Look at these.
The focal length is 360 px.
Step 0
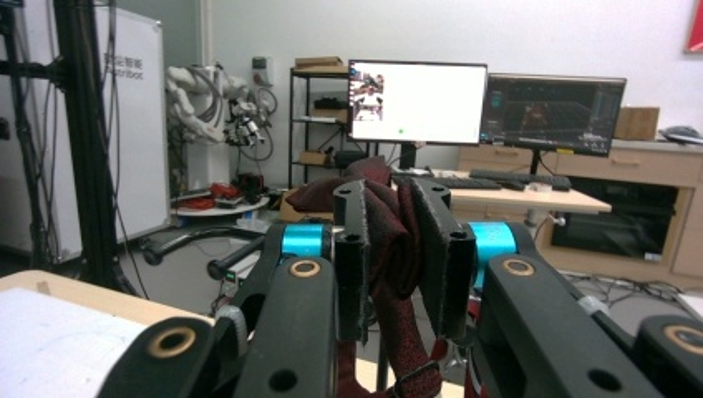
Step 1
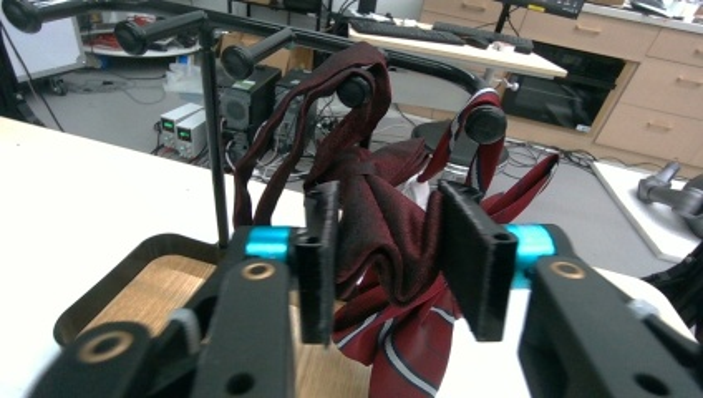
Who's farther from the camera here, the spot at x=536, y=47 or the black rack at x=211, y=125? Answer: the spot at x=536, y=47
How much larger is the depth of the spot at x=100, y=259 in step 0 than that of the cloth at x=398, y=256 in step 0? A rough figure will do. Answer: approximately 113 centimeters
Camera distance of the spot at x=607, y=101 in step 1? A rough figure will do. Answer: approximately 213 centimeters
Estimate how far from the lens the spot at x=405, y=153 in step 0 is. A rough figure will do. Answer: approximately 175 centimeters
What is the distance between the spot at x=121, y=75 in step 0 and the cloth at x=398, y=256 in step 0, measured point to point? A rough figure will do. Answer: approximately 238 centimeters
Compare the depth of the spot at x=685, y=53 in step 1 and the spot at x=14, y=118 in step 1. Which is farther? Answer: the spot at x=685, y=53 in step 1
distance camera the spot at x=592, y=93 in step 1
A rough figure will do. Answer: approximately 216 centimeters
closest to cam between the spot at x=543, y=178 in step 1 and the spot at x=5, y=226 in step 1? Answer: the spot at x=543, y=178 in step 1
